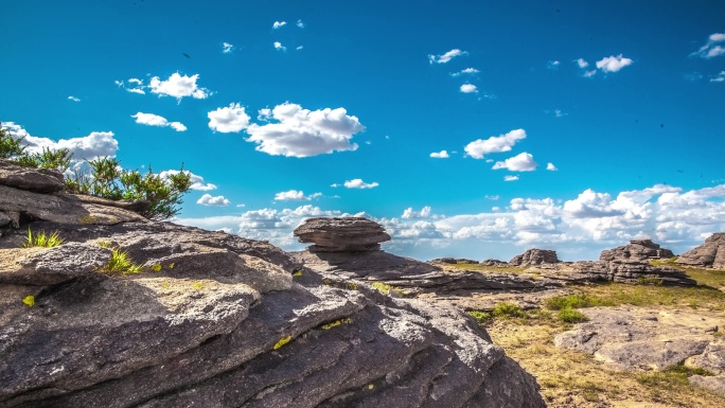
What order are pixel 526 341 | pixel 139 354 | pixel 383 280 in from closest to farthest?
pixel 139 354, pixel 526 341, pixel 383 280

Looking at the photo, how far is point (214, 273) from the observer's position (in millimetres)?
8992

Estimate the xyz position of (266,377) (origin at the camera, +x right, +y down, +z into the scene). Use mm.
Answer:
(-1625, 2945, 6973)

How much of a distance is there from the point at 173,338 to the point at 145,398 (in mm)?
880

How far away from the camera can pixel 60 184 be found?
12.1m

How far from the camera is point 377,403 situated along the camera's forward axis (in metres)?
7.79

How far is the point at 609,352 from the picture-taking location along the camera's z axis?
20.4 meters

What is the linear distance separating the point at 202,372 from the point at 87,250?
9.24ft

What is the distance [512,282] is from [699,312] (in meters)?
15.9

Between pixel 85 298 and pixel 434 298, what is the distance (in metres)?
33.6

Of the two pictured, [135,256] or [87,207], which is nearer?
[135,256]

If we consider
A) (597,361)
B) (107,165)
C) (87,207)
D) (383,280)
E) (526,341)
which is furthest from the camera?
(383,280)

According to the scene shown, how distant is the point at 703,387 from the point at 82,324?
835 inches

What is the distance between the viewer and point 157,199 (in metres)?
36.4

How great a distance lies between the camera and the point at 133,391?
5.89m

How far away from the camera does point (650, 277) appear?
51500 millimetres

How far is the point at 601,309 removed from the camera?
3269 cm

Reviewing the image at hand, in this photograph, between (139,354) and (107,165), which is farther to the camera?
(107,165)

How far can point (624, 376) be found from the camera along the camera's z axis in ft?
57.8

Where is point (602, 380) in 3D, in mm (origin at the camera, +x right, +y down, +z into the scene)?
(9970, 7351, 17094)

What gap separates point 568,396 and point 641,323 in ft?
48.8

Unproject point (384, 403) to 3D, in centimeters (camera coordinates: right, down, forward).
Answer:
(41, 379, 783)

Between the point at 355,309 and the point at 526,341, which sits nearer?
the point at 355,309
